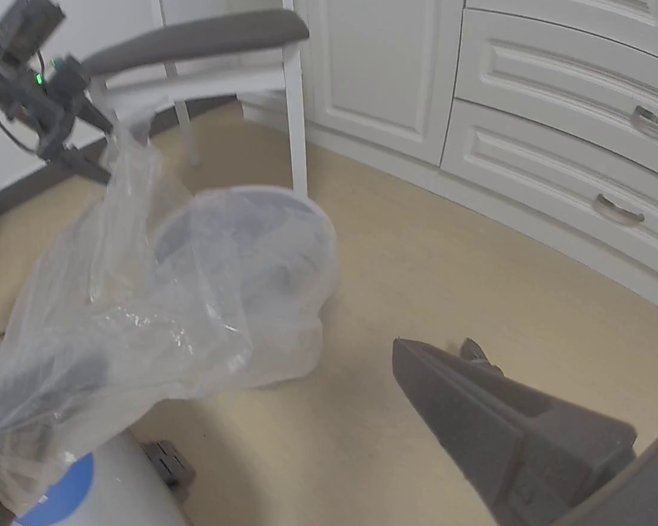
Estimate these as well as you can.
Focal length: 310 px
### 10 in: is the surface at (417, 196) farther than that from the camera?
Yes.

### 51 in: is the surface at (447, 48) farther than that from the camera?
No.

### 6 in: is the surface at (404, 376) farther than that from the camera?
No.

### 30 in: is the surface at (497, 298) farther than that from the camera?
No.

